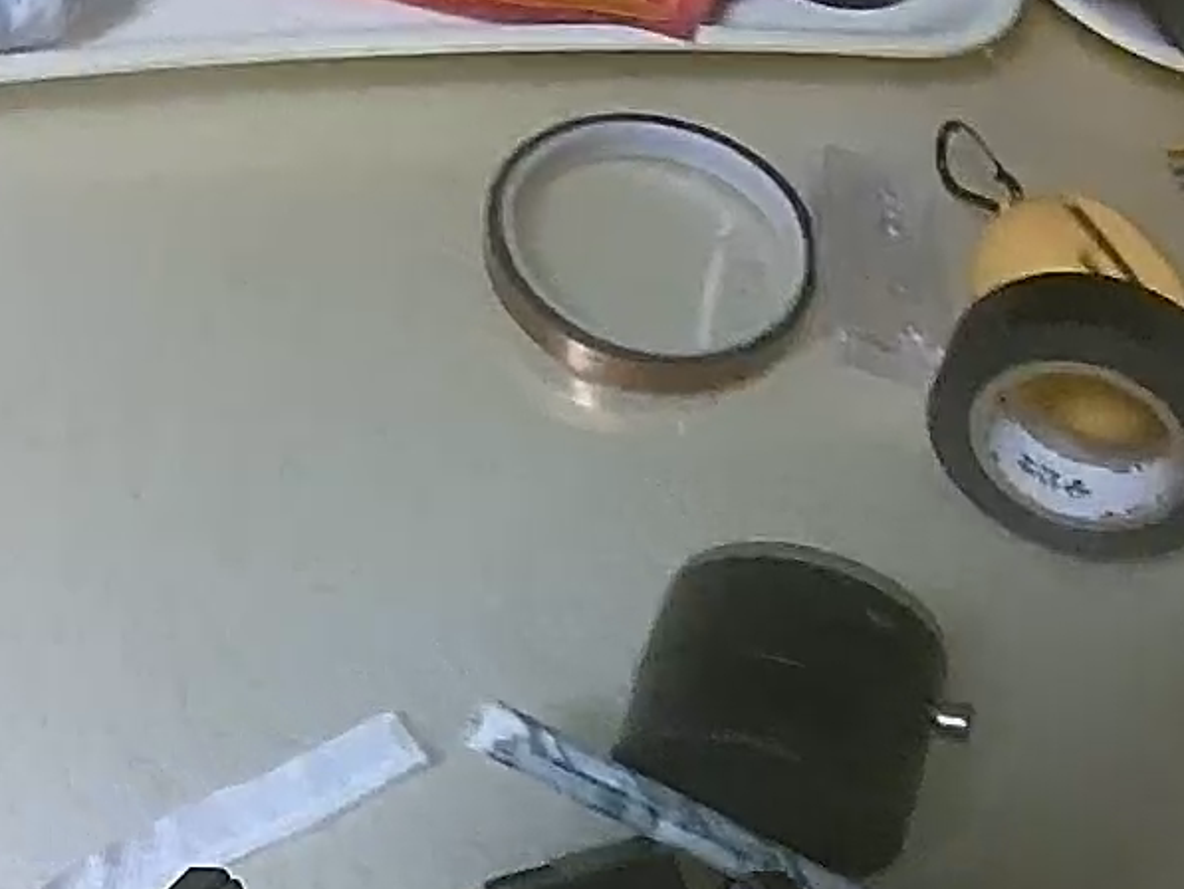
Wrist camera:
### If the black cylinder were pushed to the white tray @ [302, 40], would it move closer to the viewer or farther from the viewer?
farther

### How do I get the black tape roll @ [1087, 421] to the location of the black cylinder @ [780, 695]? Answer in camera directions: left/right, up/down, forward/back. [cm]
8.9 cm to the left, 5.7 cm down, 7.0 cm back

### Please say whether the black cylinder is narrow enough for gripper fingers that open to 10 cm. Write 1 for yes and 0 for no.
1

### From the camera's view, to reach the black tape roll, which way must the white tray @ [302, 40] travel horizontally?
right

### Take the white tray @ [302, 40] as the reference point: in the frame, is the black tape roll up or down from it?
down

